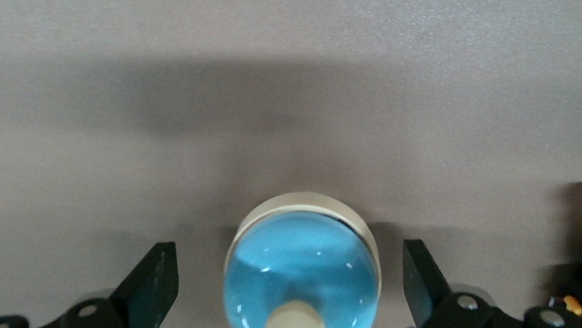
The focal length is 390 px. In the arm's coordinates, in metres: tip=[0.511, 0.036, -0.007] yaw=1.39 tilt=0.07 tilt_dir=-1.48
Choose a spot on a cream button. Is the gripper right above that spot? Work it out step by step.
Cream button: pixel (295, 325)
Going straight down, the gripper lands at: (289, 247)
Gap right in the picture ≈ 0.007 m
Gap up in the picture ≈ -0.002 m
Picture right, in the arm's axes = (cos(yaw), sin(yaw)) = (cos(1.39), sin(1.39)) = (0.180, 0.984)
Picture up, in the arm's axes = (-sin(yaw), cos(yaw)) = (-0.984, 0.180)
Move = gap right × picture right + gap up × picture up = 0.007 × (0.180, 0.984) + (-0.002) × (-0.984, 0.180) = (0.003, 0.007) m
Target = tip + move = (0.511, 0.036) + (0.003, 0.007) = (0.514, 0.043) m
Length of the move = √(0.003² + 0.007²) = 0.008 m
Lined up (within 0.02 m)? 0.008 < 0.02, so yes
